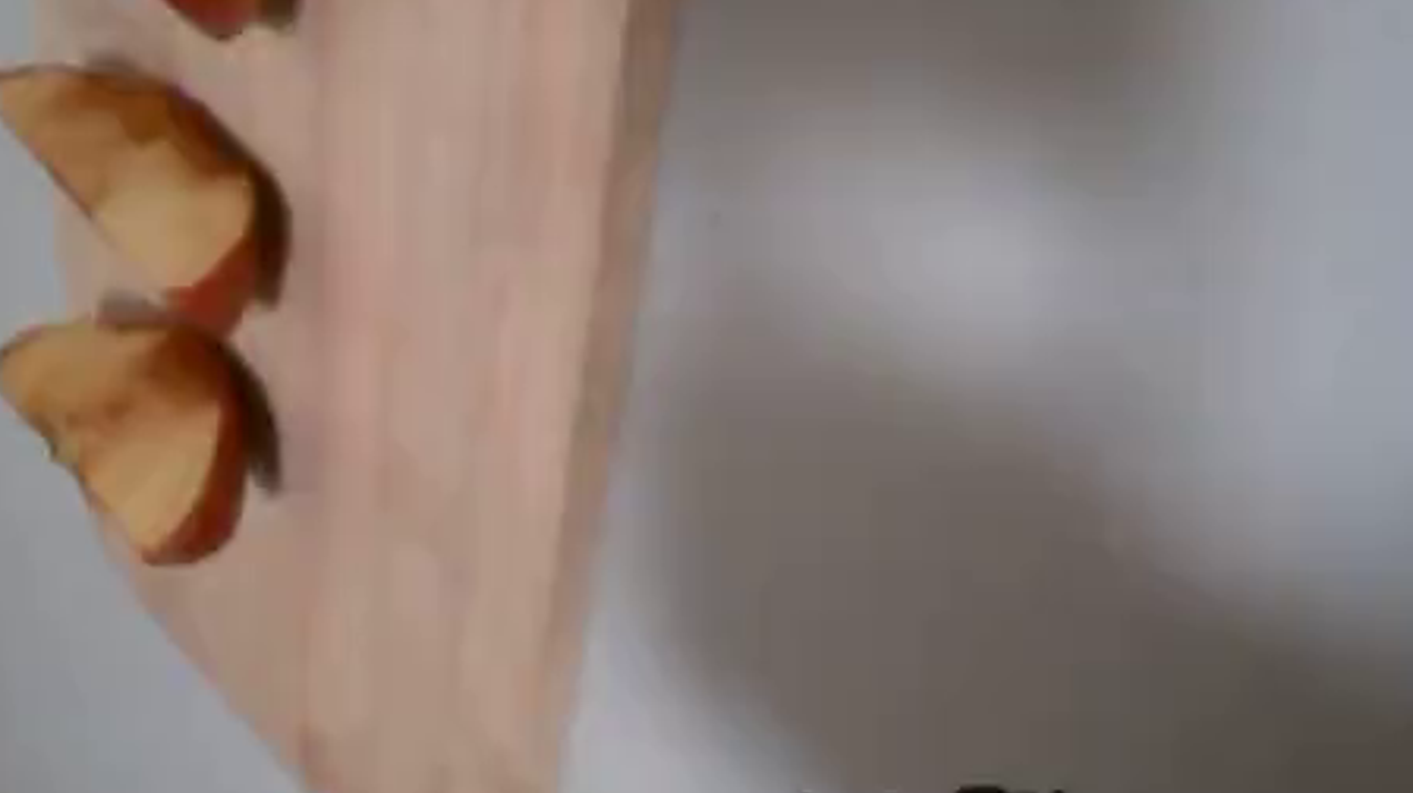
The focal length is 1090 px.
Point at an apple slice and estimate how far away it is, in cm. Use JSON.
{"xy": [136, 407], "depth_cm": 14.4}
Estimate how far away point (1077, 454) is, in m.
0.090
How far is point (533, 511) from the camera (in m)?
0.125
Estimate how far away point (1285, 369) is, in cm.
7.8
